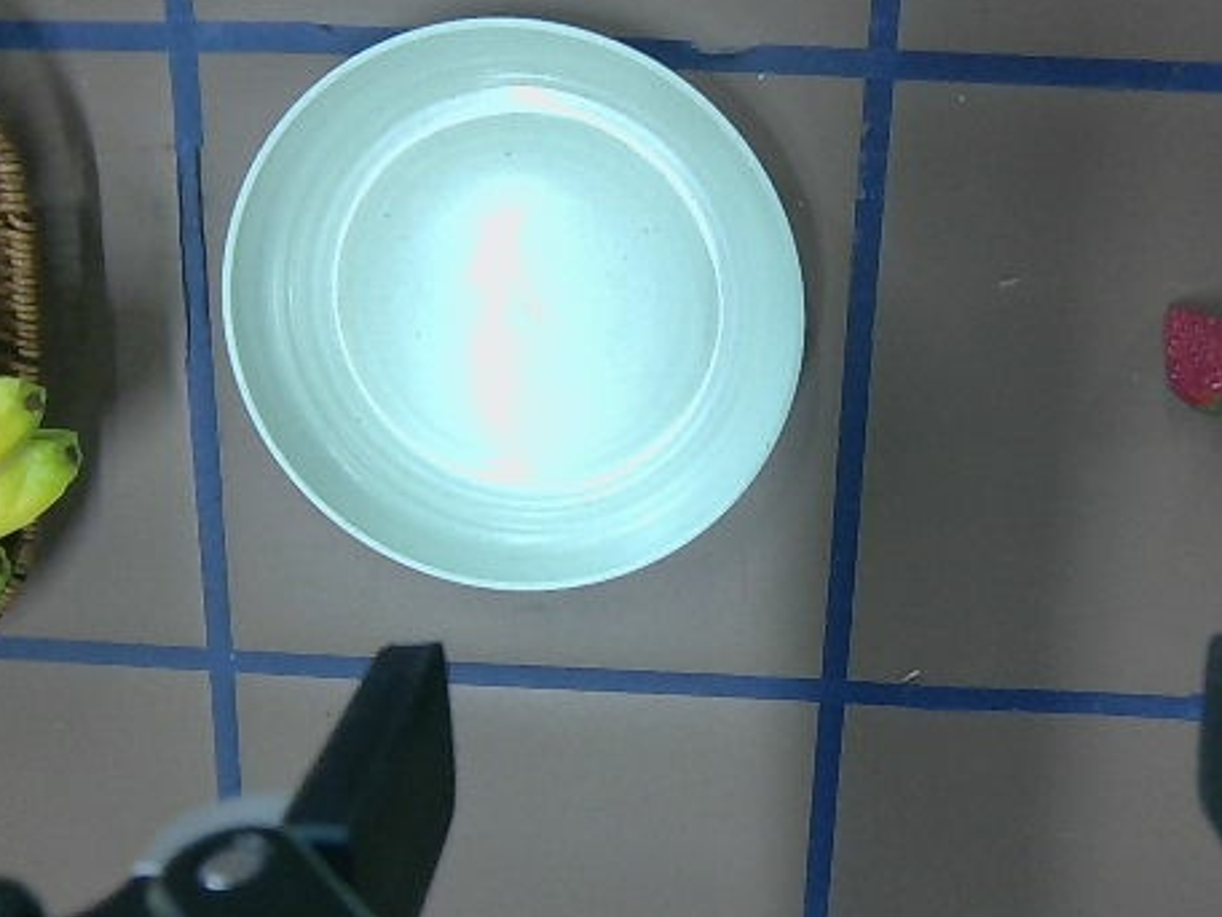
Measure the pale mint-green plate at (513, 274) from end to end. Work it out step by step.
True span ~ 19.3 cm
Opposite edges: (223, 304), (802, 304)
Span in pixels = 802 - 223 = 579 px
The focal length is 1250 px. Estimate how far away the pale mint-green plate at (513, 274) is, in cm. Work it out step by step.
Depth = focal length * true span / span in pixels = 1250 * 19.3 / 579 = 41.7 cm
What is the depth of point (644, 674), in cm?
48.2
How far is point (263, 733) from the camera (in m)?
0.491
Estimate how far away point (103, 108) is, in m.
0.429
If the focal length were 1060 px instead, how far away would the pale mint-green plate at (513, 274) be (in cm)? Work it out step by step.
Depth = focal length * true span / span in pixels = 1060 * 19.3 / 579 = 35.3 cm
